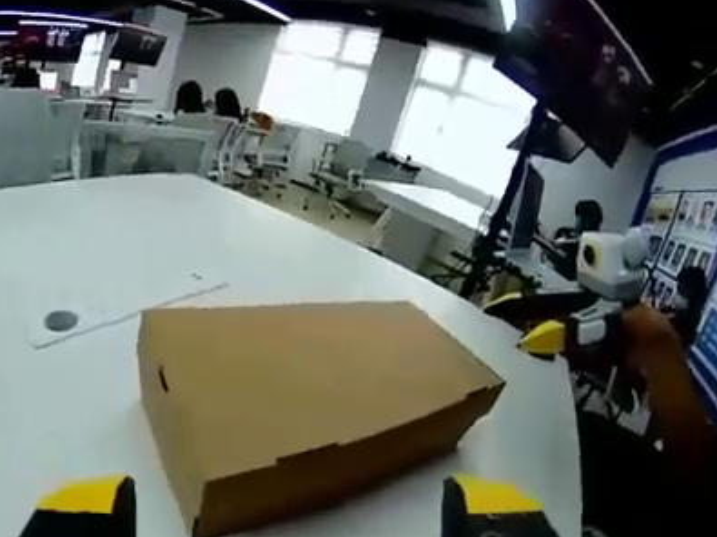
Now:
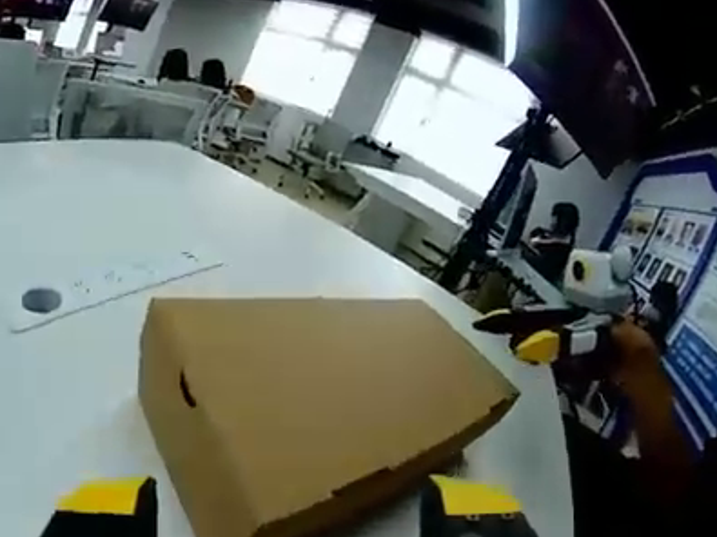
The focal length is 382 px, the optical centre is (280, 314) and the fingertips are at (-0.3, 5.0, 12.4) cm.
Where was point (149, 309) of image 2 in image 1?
[142, 320]
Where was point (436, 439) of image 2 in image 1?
[402, 421]
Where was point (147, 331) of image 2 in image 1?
[141, 339]
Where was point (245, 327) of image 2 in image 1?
[227, 329]
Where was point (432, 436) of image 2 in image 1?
[398, 418]
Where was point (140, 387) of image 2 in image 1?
[142, 392]
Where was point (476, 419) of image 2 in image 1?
[448, 405]
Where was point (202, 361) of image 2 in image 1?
[182, 361]
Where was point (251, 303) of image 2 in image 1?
[236, 310]
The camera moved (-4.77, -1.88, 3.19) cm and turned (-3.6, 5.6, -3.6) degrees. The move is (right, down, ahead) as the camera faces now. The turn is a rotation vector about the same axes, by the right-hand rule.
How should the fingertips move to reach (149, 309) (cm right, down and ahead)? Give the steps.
Same point in image 1: (142, 320)
Lens distortion: small
Without the rotation = (142, 320) rotated by (3.6, -5.6, 3.6) degrees = (98, 285)
Shift in x = 98 − 149 = -51 px
Pixels from centre = 98 − 280 = -182 px
Depth = (focal length × move right − pixels from centre × move ahead) / shift = (382 × (-4.77) − (-182) × 3.19) / (-51) = (-1822.14 − (-580.58)) / (-51) = -1241.56 / (-51) = 24.3 cm
Right of the camera ≈ -8.7 cm
Down from the camera ≈ -0.3 cm
From the fingertips = (right, down, depth) − fingertips = (-8.7, -0.3, 24.3) − (-0.3, 5.0, 12.4) = (-8.4, -5.3, 11.9) cm
Would closing now pinch that exact spot? no
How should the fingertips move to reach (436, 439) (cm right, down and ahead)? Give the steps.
Same point in image 1: (402, 421)
Lens distortion: too large to triangulate
Depth ≈ 22.4 cm
Right of the camera ≈ 10.1 cm
Down from the camera ≈ 8.2 cm
From the fingertips = (right, down, depth) − fingertips = (10.1, 8.2, 22.4) − (-0.3, 5.0, 12.4) = (10.4, 3.2, 10.0) cm
Would closing now pinch that exact spot? no
